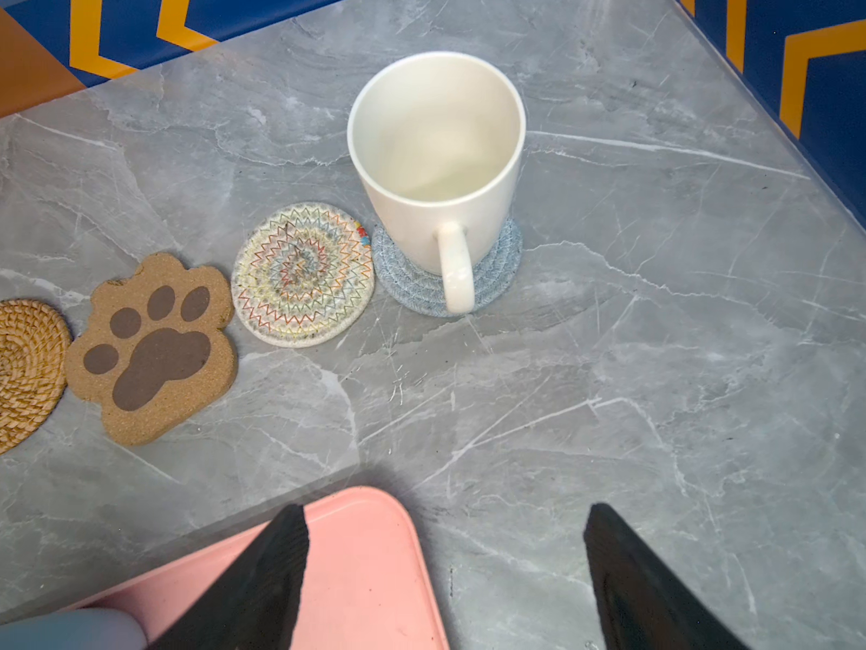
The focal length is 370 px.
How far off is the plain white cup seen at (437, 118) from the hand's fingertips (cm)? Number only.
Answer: 18.8
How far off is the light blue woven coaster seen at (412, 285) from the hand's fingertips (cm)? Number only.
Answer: 17.7
